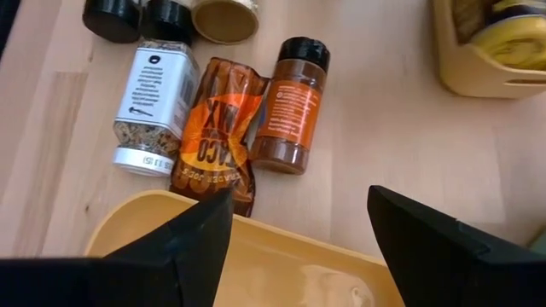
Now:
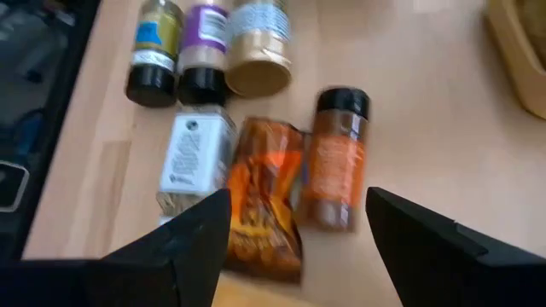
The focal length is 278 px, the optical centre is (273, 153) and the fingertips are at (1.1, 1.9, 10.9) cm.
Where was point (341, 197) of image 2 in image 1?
[294, 138]
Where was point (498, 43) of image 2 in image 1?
[434, 20]
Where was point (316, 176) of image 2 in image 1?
[273, 118]
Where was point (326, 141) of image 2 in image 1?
[285, 88]
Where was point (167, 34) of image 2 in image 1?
out of view
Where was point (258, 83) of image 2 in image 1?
[224, 28]
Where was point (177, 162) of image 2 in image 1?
[136, 93]
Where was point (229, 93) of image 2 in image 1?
[195, 35]
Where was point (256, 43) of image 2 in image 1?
out of view
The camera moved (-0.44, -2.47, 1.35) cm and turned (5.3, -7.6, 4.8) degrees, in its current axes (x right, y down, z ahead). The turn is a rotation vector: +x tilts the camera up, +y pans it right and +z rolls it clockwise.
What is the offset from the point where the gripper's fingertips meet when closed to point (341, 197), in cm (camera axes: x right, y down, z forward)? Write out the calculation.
Match in image 1: (294, 138)
Lens distortion: small
With the camera's turn undone = (294, 138) rotated by (-5.3, 7.6, -4.8) degrees = (331, 160)
Parallax in y = 160 − 197 = -37 px
Pixels from centre = 160 − 153 = 7 px
Depth = (focal length × move down − pixels from centre × move ahead) / parallax = (278 × (-2.47) − 7 × 1.35) / (-37) = (-686.66 − 9.45) / (-37) = -696.11 / (-37) = 18.8 cm
Right of the camera = (x − centre x) × depth / focal length = (341 − 273) × 18.8 / 278 = 4.6 cm
Down from the camera = (y − centre y) × depth / focal length = (197 − 153) × 18.8 / 278 = 3.0 cm
Offset = (right, down, depth) − fingertips = (4.6, 3.0, 18.8) − (1.1, 1.9, 10.9) = (3.5, 1.1, 7.9) cm
Between the fingers? no
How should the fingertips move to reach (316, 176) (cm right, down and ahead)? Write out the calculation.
Match in image 1: (273, 118)
Lens distortion: small
With the camera's turn undone = (273, 118) rotated by (-5.3, 7.6, -4.8) degrees = (308, 142)
Parallax in y = 142 − 176 = -34 px
Pixels from centre = 142 − 153 = -11 px
Depth = (focal length × move down − pixels from centre × move ahead) / parallax = (278 × (-2.47) − (-11) × 1.35) / (-34) = (-686.66 − (-14.85)) / (-34) = -671.81 / (-34) = 19.8 cm
Right of the camera = (x − centre x) × depth / focal length = (316 − 273) × 19.8 / 278 = 3.1 cm
Down from the camera = (y − centre y) × depth / focal length = (176 − 153) × 19.8 / 278 = 1.6 cm
Offset = (right, down, depth) − fingertips = (3.1, 1.6, 19.8) − (1.1, 1.9, 10.9) = (2.0, -0.3, 8.9) cm
Between the fingers? no
